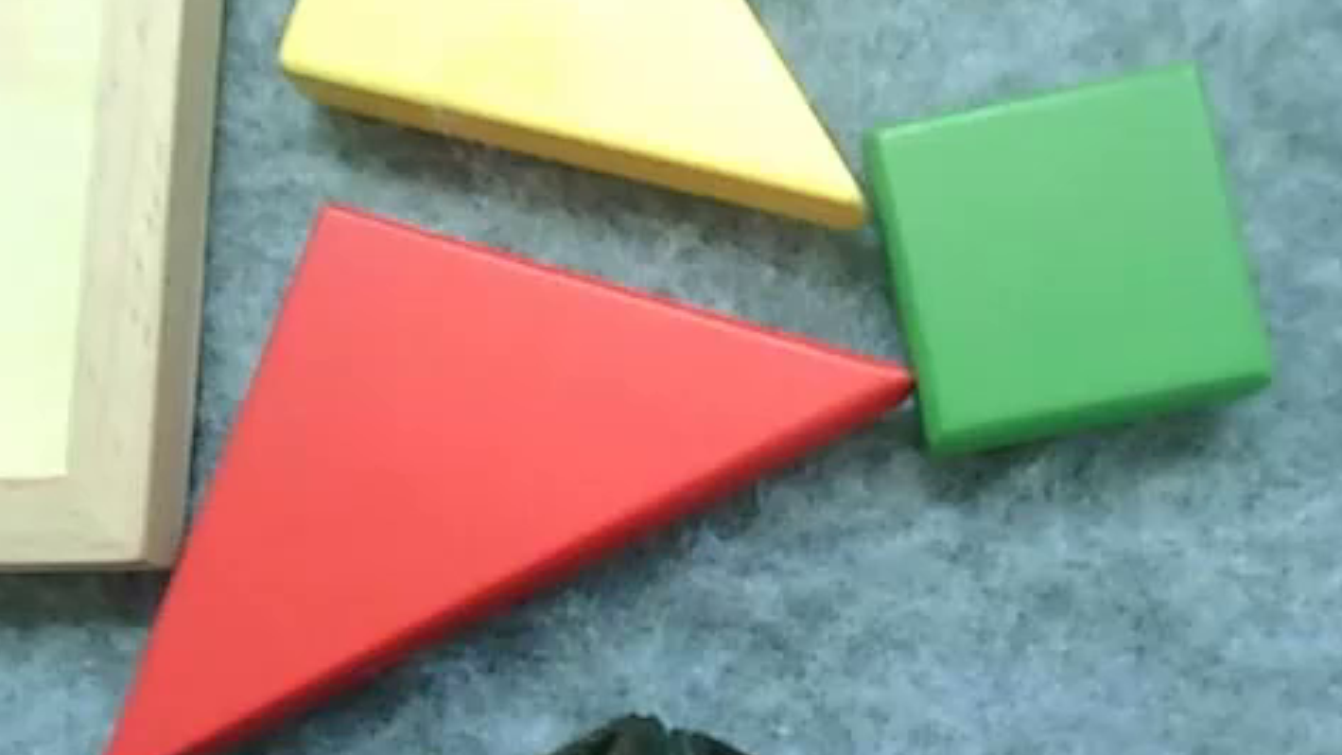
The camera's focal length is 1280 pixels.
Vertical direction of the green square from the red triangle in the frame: up
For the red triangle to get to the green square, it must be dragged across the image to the right.
